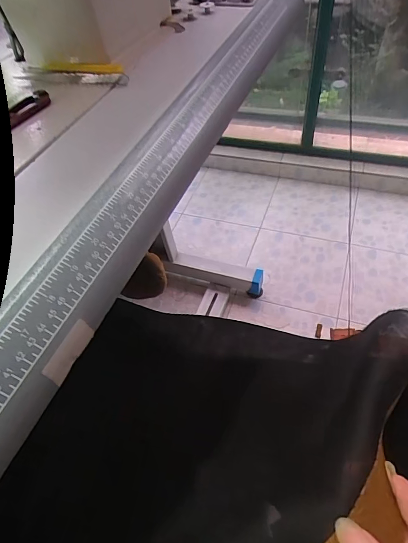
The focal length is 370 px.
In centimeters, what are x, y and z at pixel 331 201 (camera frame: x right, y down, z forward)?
(44.9, -24.7, 128.3)

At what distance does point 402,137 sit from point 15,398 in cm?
142.9

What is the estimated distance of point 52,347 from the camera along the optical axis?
0.220 meters

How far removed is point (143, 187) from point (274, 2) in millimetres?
421

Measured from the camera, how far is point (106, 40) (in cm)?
41.2

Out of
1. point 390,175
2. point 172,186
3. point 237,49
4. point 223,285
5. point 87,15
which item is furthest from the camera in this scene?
point 390,175

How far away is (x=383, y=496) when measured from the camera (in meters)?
0.207

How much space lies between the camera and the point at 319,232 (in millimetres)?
1194

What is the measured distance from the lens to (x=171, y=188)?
1.111 feet

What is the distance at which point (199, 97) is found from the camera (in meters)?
0.366

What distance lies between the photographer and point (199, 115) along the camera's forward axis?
0.356 m

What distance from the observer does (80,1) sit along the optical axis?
36.2 centimetres

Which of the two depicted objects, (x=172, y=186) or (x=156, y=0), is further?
(x=156, y=0)

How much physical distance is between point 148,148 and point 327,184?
1174 mm

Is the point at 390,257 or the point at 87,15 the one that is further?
the point at 390,257

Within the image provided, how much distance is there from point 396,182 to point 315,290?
0.538m

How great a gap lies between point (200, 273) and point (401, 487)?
85.2 centimetres

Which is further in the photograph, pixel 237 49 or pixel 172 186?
pixel 237 49

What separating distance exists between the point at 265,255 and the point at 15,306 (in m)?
0.977

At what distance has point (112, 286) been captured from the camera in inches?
10.16

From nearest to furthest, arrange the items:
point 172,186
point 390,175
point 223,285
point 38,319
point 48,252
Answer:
point 38,319 → point 48,252 → point 172,186 → point 223,285 → point 390,175

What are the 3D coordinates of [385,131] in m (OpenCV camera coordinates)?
(0.616, -0.475, 1.237)

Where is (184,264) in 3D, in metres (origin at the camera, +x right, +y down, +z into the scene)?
(-0.055, -0.021, 1.052)
